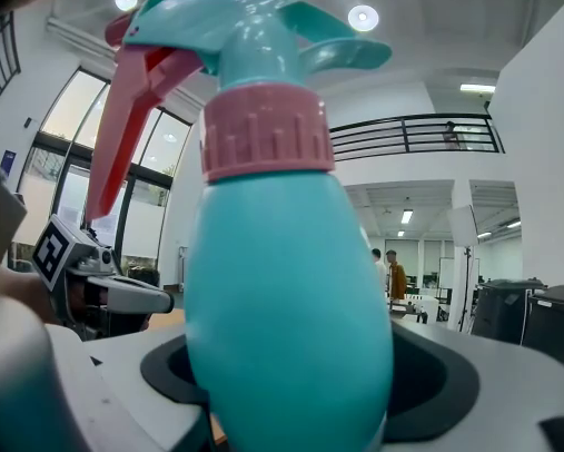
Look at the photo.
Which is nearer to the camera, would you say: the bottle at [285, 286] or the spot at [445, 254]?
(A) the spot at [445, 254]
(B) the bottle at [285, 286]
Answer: (B)
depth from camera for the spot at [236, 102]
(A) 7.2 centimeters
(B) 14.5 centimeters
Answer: (B)
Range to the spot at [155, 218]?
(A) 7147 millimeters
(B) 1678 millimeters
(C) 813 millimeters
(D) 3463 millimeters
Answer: (D)
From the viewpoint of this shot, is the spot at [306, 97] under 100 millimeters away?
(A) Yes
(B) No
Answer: (B)
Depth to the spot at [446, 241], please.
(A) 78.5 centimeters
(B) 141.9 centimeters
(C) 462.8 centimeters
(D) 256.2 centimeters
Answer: (C)
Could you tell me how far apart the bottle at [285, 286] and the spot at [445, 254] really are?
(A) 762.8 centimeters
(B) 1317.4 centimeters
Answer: (A)
